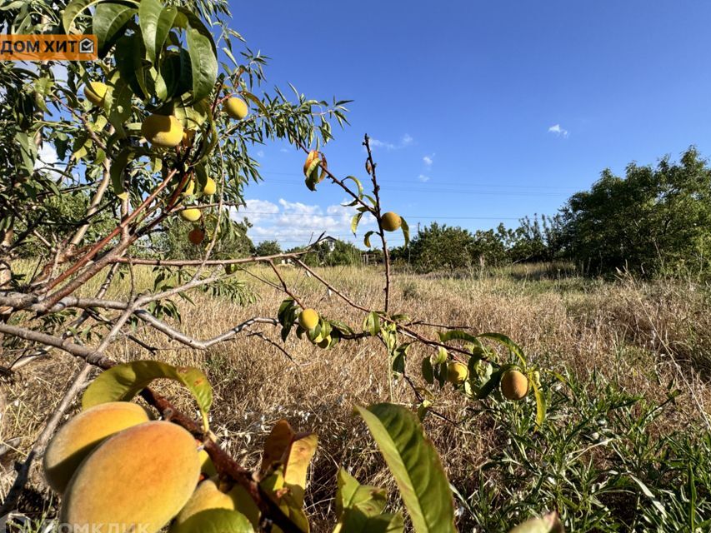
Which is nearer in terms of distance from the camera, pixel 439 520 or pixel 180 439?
pixel 439 520

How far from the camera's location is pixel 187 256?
8.77 feet

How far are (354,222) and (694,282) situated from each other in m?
4.62

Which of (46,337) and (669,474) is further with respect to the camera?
(669,474)

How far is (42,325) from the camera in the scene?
5.34 ft

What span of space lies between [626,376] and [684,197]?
7.53m

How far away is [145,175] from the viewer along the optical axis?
4.65 feet

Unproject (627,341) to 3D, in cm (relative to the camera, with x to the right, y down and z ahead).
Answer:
(208, 57, 257)

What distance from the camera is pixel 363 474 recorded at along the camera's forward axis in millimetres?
1169

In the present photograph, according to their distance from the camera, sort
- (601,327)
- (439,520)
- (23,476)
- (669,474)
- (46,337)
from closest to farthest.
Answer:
1. (439,520)
2. (23,476)
3. (46,337)
4. (669,474)
5. (601,327)

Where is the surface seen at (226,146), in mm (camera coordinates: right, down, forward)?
(-534, -499, 1449)

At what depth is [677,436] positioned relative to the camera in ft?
3.35

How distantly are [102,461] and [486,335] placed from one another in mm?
598

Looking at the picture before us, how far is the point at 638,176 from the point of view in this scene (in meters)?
7.41

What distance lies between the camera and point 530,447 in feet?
3.29

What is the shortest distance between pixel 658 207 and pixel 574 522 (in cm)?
853

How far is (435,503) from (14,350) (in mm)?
1663

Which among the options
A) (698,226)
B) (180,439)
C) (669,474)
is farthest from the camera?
(698,226)

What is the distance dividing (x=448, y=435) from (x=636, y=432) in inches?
23.1

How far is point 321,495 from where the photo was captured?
1.13 m

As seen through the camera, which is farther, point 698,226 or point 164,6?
point 698,226

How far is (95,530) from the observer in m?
0.21

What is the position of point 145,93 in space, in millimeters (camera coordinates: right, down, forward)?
(-264, -218, 444)
